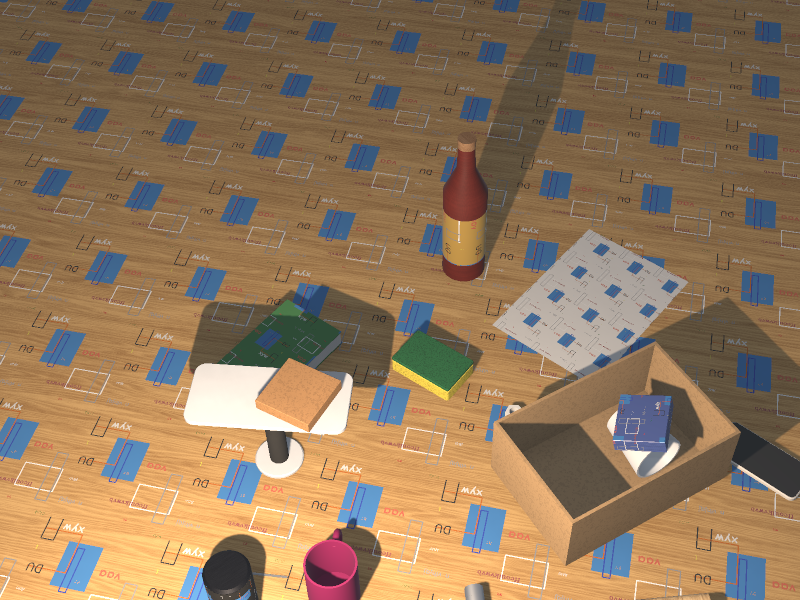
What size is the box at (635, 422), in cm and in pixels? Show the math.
Real size ≈ 7.9 cm
Edge pixels: (616, 421), (670, 425)
Size in pixels = √((670 − 616)² + (425 − 421)²) = 54 px
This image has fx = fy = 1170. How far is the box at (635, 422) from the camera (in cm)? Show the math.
Depth = focal length × real size / size in pixels = 1170 × 7.9 / 54 = 171.2 cm
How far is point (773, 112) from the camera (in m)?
2.37
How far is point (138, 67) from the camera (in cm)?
250.7
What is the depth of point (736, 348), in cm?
196.6
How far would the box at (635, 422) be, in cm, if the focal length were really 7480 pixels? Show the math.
Depth = focal length × real size / size in pixels = 7480 × 7.9 / 54 = 1094.3 cm
